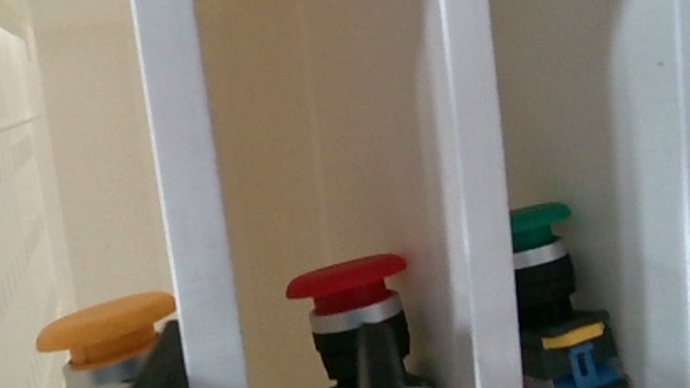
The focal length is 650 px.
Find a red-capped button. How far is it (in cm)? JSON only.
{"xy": [345, 286], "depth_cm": 19.0}
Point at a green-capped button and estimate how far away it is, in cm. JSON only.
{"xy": [530, 221], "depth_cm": 22.1}
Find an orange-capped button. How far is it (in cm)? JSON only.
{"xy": [106, 333], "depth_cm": 17.2}
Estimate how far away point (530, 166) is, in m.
0.24
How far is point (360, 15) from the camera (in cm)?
19.3
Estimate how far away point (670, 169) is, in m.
0.18
